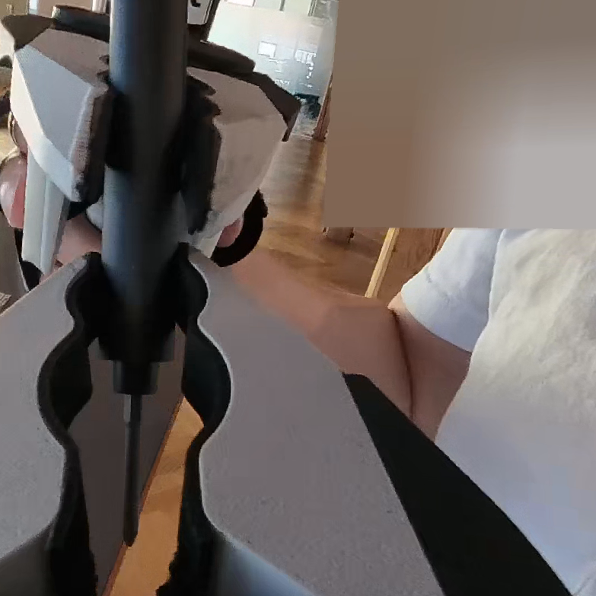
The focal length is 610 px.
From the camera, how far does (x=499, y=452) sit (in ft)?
0.859

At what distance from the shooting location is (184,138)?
0.396 ft

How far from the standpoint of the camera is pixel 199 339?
10.2 cm

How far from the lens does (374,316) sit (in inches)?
15.89
